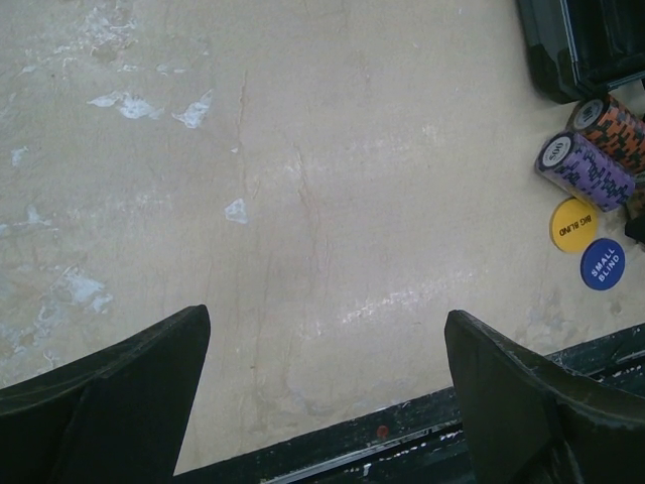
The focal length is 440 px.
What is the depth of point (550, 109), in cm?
36.0
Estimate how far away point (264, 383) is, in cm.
32.5
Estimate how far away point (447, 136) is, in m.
0.34
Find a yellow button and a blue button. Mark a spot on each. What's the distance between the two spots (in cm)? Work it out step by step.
Yellow button: at (572, 221), depth ≈ 37.9 cm
Blue button: at (602, 264), depth ≈ 39.4 cm
Difference in the image plane ≈ 5.2 cm
Depth difference = 39.4 − 37.9 = 1.5 cm
Distance = √(difference in the image plane² + depth difference²) = √(5.2² + 1.5²) = 5.4 cm
